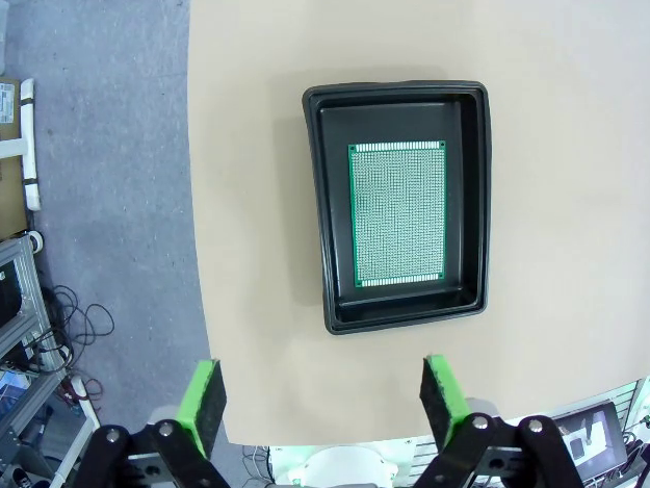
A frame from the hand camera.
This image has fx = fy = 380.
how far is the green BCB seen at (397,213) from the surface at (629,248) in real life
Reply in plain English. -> Measured point to point, the surface at (629,248) and the green BCB seen at (397,213) are 29.6 centimetres apart.
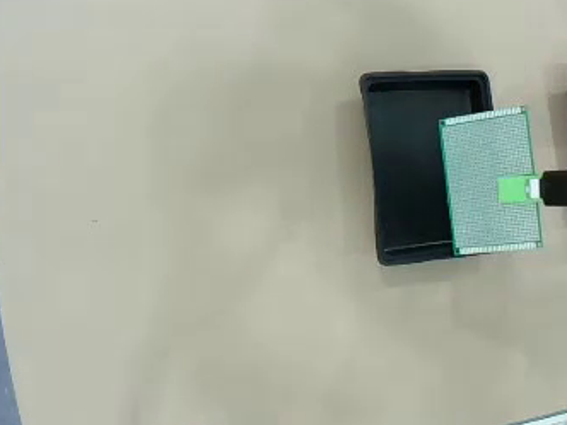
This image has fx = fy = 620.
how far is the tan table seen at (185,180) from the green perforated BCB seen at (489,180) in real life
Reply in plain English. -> Measured point to point, the green perforated BCB seen at (489,180) and the tan table seen at (185,180) are 28.8 centimetres apart.
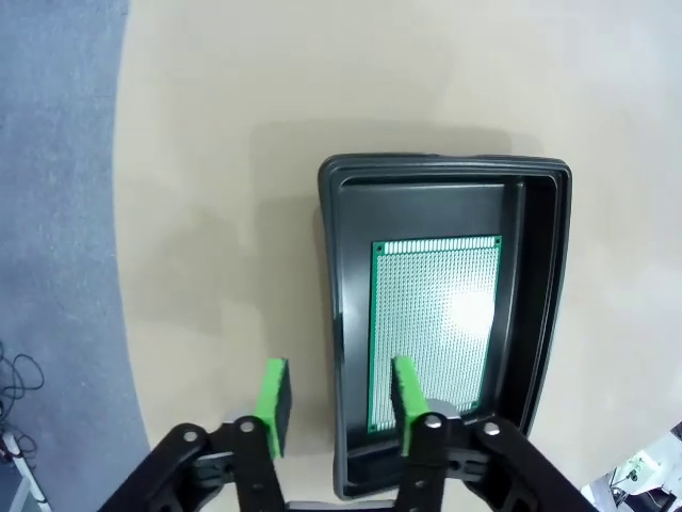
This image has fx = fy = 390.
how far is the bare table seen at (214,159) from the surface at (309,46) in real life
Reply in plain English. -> Measured point to point, the surface at (309,46) and the bare table seen at (214,159) are 6.8 centimetres apart.
